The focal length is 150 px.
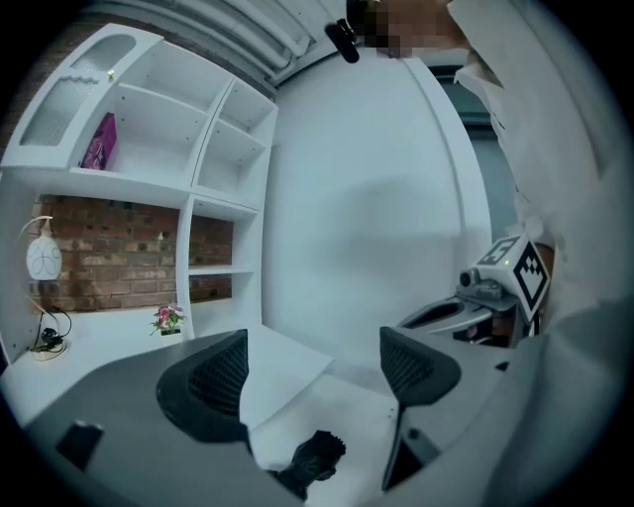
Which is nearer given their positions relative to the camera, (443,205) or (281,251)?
(443,205)

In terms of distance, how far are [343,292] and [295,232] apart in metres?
0.38

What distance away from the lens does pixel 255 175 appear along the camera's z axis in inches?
25.42

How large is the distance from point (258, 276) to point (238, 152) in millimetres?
640

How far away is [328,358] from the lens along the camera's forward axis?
43.6 cm

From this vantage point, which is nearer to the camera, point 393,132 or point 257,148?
point 393,132

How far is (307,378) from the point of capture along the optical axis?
13.49 inches

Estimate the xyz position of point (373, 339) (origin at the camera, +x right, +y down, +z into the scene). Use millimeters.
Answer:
(226, 337, 532)

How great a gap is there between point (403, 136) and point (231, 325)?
3.579 ft

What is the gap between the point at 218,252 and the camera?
76.1cm

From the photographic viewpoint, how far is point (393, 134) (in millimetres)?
482

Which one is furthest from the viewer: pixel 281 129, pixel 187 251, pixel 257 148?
pixel 281 129

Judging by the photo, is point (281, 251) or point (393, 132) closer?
point (393, 132)

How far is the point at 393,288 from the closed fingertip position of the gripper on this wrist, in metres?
0.48

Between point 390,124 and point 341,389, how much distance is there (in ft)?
3.27

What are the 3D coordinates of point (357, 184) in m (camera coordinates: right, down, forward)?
(0.166, -0.293, 0.579)

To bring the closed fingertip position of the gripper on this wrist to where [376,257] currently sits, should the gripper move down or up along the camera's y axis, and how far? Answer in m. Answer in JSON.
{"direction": "up", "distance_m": 0.042}

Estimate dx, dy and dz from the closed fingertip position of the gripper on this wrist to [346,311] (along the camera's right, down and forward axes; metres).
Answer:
(0.114, 0.185, 0.493)

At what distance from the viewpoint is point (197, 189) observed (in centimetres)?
39.9

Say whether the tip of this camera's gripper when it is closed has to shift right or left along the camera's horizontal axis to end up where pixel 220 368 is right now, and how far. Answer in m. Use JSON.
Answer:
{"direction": "left", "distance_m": 0.049}

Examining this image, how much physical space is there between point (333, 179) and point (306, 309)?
2.082 ft

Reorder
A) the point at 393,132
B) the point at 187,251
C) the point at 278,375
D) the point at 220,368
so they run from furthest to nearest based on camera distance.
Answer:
the point at 393,132 > the point at 187,251 > the point at 278,375 > the point at 220,368

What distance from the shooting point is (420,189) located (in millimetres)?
443

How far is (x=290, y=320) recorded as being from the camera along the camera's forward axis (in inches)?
30.62

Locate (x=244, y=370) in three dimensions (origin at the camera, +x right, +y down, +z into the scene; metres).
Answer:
(-0.040, 0.064, 0.065)

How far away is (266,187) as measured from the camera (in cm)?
91.1

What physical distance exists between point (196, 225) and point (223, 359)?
0.87 meters
